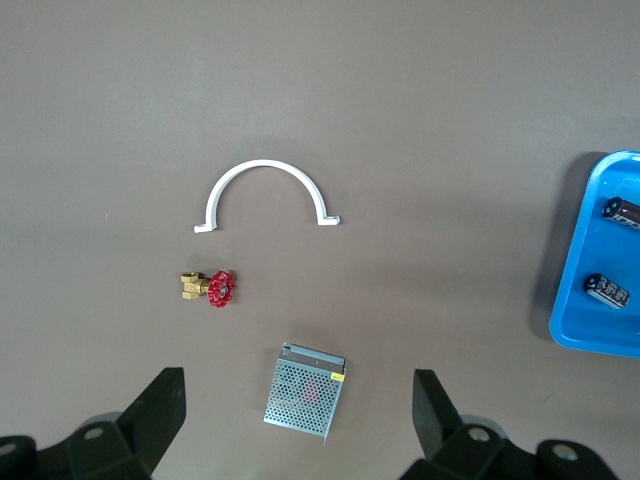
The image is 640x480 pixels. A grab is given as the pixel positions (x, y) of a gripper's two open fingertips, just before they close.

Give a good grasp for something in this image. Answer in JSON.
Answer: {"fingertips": [[205, 276], [241, 297]]}

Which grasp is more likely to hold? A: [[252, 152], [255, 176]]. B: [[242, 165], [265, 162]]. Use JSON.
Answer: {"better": "A", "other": "too_narrow"}

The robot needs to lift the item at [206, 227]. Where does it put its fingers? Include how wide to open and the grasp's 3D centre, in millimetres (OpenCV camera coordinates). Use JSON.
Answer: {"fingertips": [[261, 152], [263, 174]], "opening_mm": 29, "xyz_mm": [-82, -110, 525]}

